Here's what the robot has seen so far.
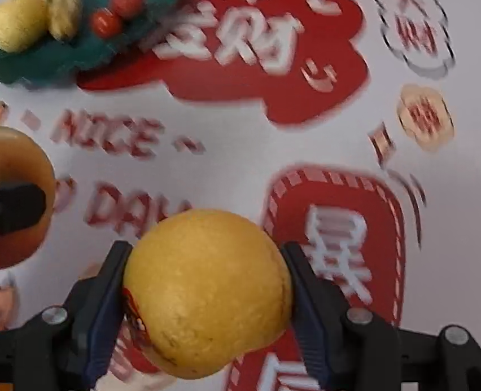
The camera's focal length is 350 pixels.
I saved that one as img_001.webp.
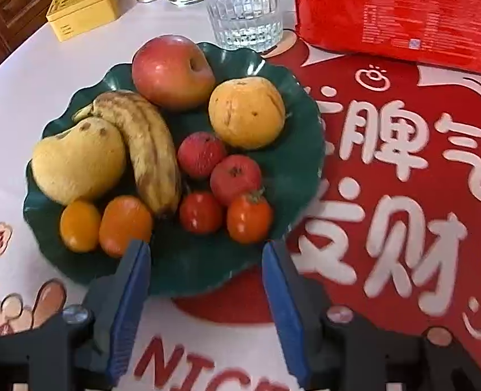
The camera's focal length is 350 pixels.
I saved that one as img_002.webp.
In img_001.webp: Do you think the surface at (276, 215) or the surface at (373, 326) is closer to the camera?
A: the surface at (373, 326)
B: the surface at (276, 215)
A: the surface at (373, 326)

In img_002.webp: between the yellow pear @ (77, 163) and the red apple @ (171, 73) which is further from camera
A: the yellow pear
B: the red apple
B: the red apple

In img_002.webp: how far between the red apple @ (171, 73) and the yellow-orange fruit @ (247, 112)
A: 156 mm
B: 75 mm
B: 75 mm

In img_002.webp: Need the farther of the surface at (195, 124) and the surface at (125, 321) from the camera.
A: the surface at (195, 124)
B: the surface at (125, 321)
A: the surface at (195, 124)

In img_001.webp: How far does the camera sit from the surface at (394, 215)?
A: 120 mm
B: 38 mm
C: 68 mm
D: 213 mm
D: 213 mm

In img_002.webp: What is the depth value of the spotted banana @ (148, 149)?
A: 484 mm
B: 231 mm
B: 231 mm

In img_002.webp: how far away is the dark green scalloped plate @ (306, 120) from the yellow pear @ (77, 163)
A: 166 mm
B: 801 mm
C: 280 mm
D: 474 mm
A: 166 mm

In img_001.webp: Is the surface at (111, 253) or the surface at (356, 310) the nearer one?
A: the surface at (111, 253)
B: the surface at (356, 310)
B: the surface at (356, 310)

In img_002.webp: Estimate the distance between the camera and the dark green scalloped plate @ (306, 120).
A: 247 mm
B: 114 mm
A: 247 mm

